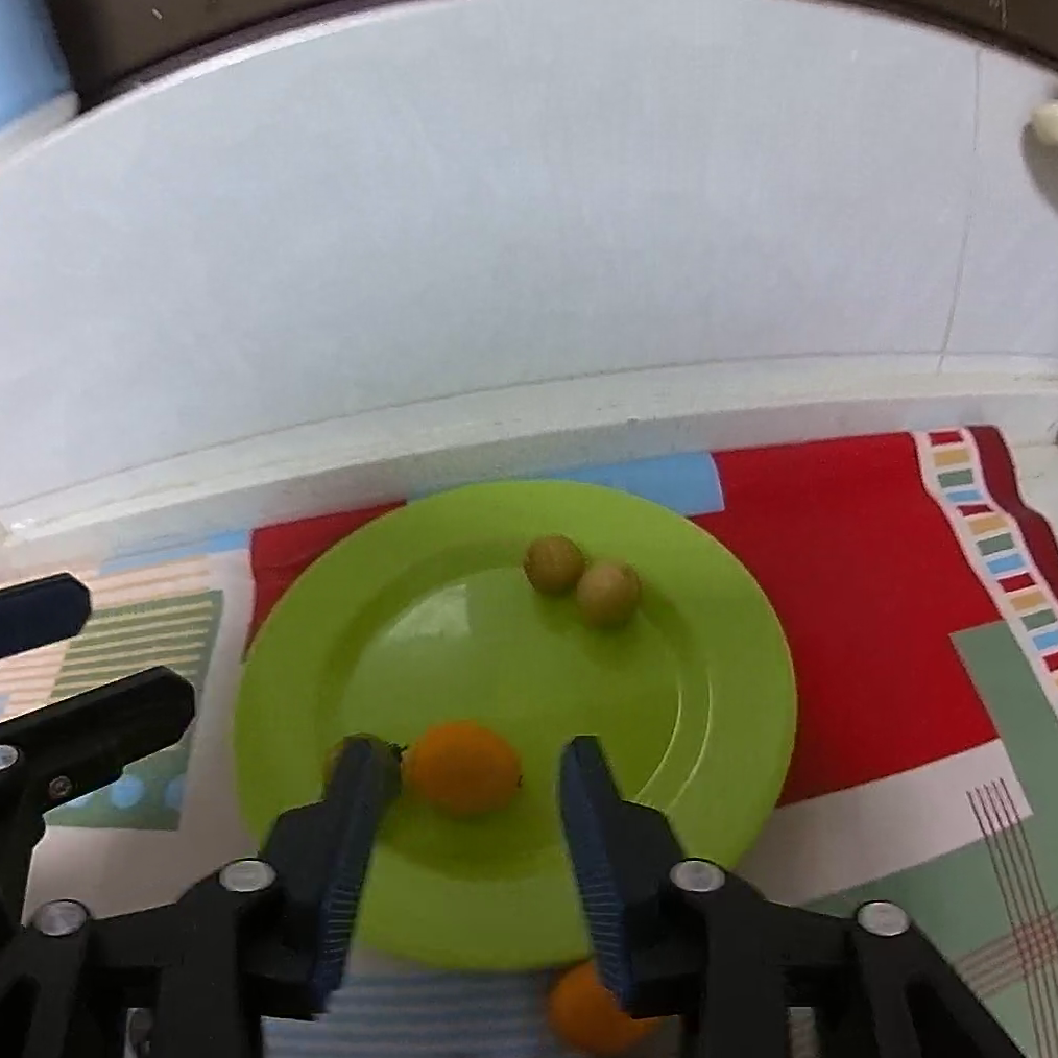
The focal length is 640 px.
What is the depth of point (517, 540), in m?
0.296
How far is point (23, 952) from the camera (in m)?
0.053
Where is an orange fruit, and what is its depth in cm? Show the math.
Location: (457, 766)
Endpoints: (419, 736), (509, 801)
Apparent size = √((509 - 419)² + (801 - 736)²) = 111 px
Physical size ≈ 3.7 cm
Distance from the camera = focal length · physical size / apparent size = 640 · 3.7 / 111 = 21.3 cm
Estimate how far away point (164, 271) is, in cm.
24.1
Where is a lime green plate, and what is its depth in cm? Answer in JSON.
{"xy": [416, 624], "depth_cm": 28.2}
